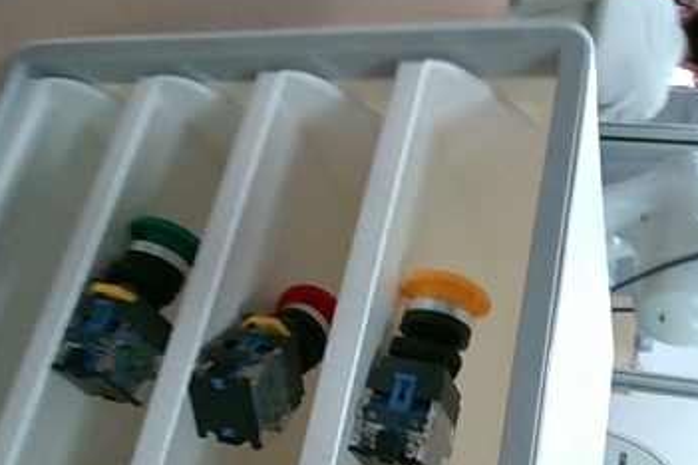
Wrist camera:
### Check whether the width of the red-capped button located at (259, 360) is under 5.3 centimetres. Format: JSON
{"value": true}

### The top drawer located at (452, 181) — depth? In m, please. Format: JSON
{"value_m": 0.35}

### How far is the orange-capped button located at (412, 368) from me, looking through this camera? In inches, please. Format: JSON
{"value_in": 11}

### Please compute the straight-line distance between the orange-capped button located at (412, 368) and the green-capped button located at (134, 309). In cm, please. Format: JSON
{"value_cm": 12}

